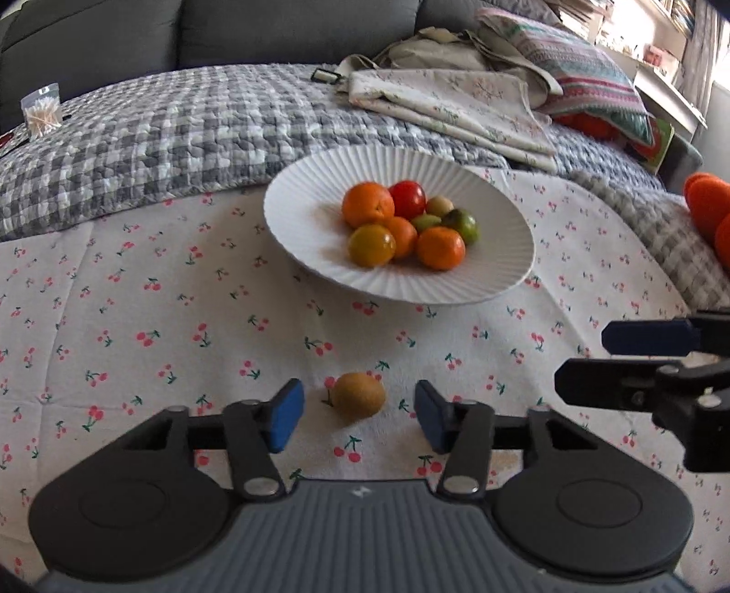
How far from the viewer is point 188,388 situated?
6.95 inches

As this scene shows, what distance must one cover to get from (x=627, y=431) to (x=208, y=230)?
0.371m

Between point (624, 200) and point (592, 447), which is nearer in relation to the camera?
point (592, 447)

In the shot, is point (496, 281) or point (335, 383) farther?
point (496, 281)

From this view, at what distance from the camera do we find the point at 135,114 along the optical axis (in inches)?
11.51

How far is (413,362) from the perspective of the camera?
208 mm

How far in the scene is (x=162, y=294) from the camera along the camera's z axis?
0.218 meters

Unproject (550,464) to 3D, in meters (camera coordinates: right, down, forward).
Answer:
(0.043, 0.035, 0.061)

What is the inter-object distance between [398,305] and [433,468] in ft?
0.379

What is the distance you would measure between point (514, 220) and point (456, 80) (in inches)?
14.36

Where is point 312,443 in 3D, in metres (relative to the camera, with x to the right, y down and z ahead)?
(-0.025, 0.072, 0.167)

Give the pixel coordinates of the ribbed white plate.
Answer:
[502,274]

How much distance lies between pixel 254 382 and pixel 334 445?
58mm

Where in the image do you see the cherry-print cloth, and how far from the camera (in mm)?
[137, 319], 201 mm

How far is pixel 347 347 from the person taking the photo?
0.688 ft

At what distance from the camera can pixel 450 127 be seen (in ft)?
1.221

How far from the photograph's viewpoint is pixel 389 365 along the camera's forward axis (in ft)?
0.673

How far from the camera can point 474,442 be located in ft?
0.252

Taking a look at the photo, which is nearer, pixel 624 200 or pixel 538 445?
pixel 538 445
